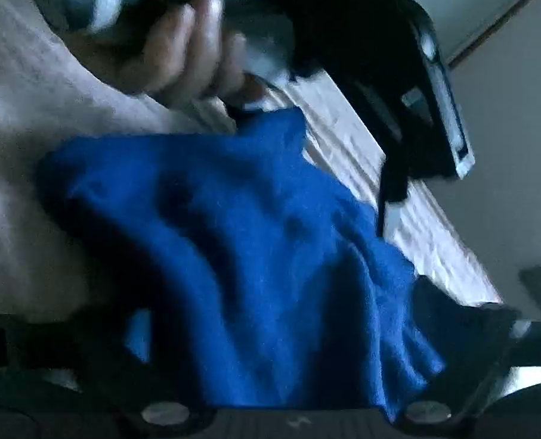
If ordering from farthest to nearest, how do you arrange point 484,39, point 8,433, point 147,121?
point 484,39 > point 147,121 > point 8,433

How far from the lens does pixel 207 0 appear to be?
0.477ft

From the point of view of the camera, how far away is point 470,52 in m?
1.432

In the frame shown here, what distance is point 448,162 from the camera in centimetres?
18.4

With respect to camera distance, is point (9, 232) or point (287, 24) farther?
point (287, 24)

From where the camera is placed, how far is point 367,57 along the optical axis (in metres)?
0.179

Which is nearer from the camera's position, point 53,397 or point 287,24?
point 53,397

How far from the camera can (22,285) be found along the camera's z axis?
12.1 cm

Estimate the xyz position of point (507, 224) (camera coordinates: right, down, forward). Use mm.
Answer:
(804, 29, 1366)

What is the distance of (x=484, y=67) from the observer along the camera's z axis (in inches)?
55.85

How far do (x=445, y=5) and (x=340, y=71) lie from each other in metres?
1.212

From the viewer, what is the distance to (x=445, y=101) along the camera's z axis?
17.2 centimetres

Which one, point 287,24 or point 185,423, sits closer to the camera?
point 185,423

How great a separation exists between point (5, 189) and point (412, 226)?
466mm

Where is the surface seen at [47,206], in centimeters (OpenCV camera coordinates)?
(-7.7, -0.3, 14.0)

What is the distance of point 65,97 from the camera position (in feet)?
0.618

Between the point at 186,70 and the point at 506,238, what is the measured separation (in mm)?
1464

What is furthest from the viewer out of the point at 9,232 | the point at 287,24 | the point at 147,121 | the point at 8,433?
the point at 147,121

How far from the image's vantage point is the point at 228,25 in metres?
0.163

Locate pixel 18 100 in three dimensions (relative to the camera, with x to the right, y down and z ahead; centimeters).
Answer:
(-10.6, -4.7, 16.1)

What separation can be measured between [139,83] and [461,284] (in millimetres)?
495

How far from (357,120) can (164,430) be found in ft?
2.209

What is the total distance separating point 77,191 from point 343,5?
0.416 feet
